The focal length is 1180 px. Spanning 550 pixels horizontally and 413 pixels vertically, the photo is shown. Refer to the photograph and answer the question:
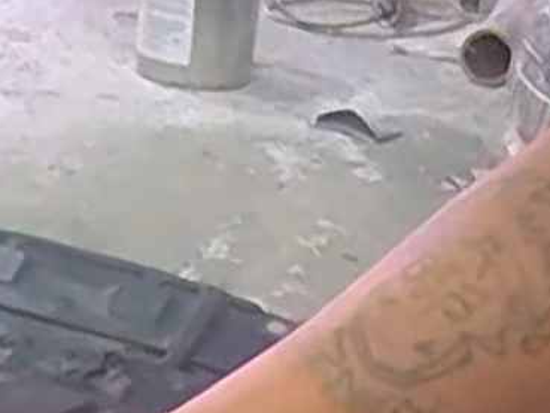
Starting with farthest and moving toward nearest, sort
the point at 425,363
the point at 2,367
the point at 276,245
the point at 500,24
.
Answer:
the point at 500,24
the point at 276,245
the point at 2,367
the point at 425,363

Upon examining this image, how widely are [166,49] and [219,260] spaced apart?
56.3 cm

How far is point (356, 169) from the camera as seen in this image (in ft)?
4.404

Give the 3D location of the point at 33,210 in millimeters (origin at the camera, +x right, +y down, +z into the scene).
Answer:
(-232, 4, 1138)

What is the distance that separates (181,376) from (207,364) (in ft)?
0.145

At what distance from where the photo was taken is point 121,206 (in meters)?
1.180

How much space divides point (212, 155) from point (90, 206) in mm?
205

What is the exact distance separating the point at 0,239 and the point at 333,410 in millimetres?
641

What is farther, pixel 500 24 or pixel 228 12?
pixel 500 24

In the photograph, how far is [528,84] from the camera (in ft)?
3.542

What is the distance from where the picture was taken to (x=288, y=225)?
46.29 inches

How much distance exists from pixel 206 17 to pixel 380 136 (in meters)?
0.290

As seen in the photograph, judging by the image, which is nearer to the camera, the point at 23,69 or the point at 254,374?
the point at 254,374

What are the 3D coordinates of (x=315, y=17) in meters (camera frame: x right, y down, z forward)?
(0.071, -0.333, 2.075)

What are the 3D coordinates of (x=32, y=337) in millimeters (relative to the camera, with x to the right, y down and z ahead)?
(-166, 90, 817)

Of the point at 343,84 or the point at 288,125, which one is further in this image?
the point at 343,84

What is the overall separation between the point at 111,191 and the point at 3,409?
1.684 ft

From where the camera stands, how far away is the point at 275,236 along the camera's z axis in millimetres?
1149

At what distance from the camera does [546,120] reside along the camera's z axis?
1.057 m

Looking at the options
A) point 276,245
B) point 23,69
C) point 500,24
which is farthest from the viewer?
point 500,24

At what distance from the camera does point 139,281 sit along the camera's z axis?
909mm

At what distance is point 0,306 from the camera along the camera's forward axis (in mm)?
875

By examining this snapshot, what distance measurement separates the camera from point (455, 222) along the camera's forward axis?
14.44 inches
